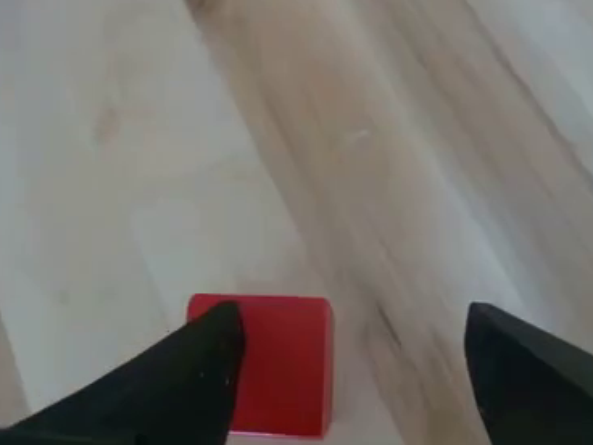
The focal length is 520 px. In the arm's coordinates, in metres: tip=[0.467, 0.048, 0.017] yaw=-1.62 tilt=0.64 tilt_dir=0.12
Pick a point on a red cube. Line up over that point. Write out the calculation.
Red cube: pixel (263, 366)
Where the gripper would land: (358, 333)
Error right in the picture ≈ -0.019 m
Error up in the picture ≈ -0.009 m
Picture right, in the arm's axes = (cos(yaw), sin(yaw)) = (cos(-1.62), sin(-1.62)) = (-0.049, -0.999)
Picture up, in the arm's axes = (-sin(yaw), cos(yaw)) = (0.999, -0.049)
Move = error right × picture right + error up × picture up = -0.019 × (-0.049, -0.999) + (-0.009) × (0.999, -0.049) = (-0.008, 0.019) m
Goal = tip + move = (0.467, 0.048) + (-0.008, 0.019) = (0.459, 0.067) m
Length of the move = √((-0.008)² + 0.019²) = 0.021 m
Already lined up (within 0.02 m)? 0.021 ≥ 0.02, so no
